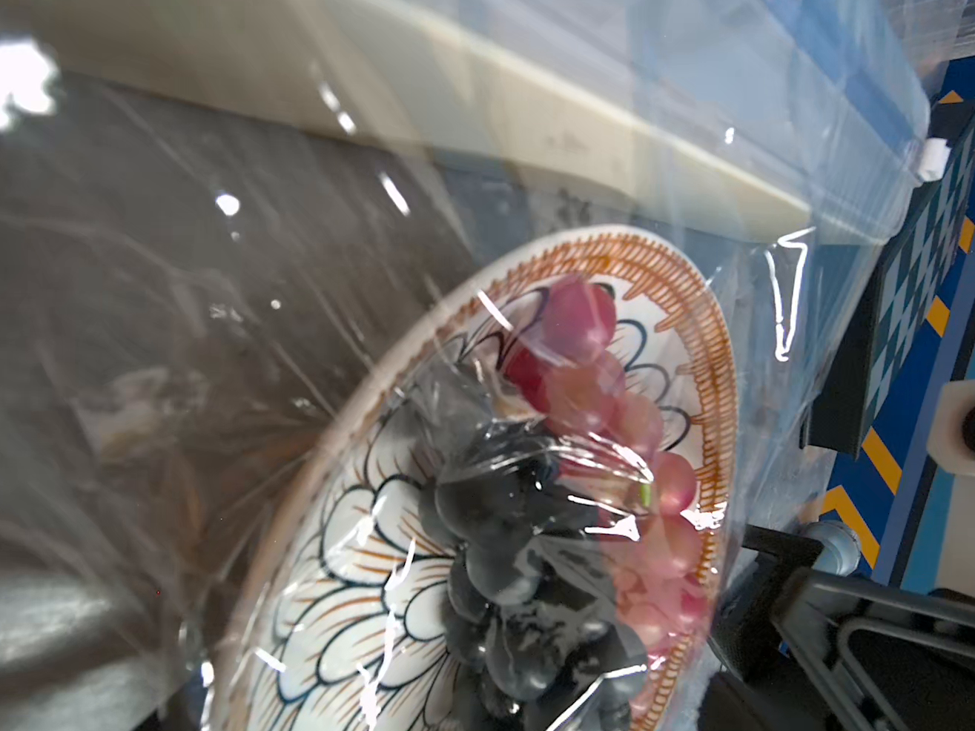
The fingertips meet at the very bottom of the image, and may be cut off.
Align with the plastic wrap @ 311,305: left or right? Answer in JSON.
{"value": "left"}

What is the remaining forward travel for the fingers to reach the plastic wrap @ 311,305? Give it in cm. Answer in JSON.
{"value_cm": 4.5}

